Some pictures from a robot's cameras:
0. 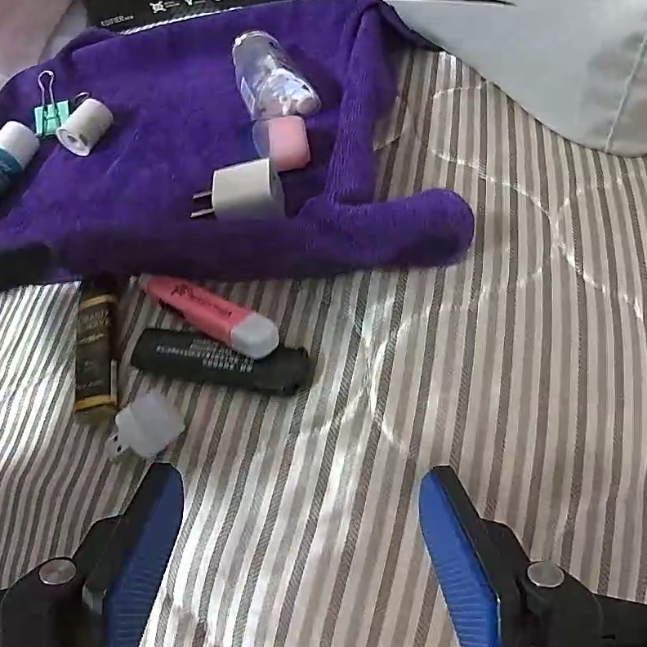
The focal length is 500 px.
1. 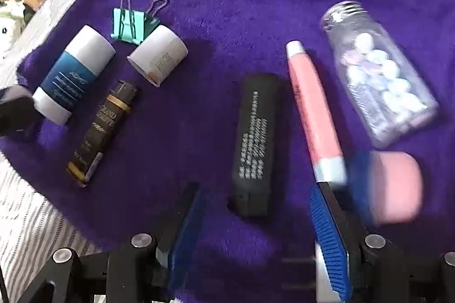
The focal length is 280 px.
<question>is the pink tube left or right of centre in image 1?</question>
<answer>Right.</answer>
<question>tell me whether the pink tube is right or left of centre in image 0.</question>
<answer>Left.</answer>
